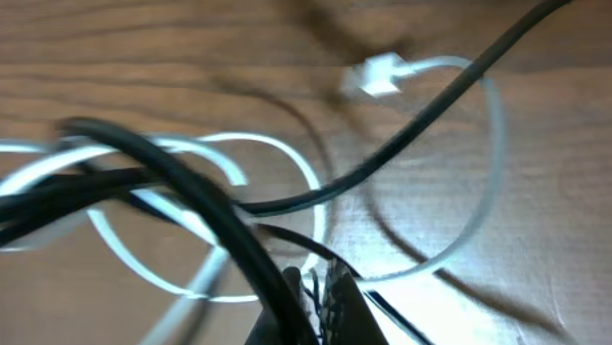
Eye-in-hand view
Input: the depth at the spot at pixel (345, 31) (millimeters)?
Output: ~180 millimeters.
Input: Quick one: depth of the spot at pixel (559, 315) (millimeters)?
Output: ~173 millimeters.
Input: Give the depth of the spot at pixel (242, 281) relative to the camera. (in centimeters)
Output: ~22.7 centimeters.
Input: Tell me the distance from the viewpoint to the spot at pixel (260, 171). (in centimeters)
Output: ~20.9 centimeters.
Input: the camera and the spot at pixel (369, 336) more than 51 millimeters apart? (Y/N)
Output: Y.
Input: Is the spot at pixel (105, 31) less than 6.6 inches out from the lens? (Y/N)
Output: N.
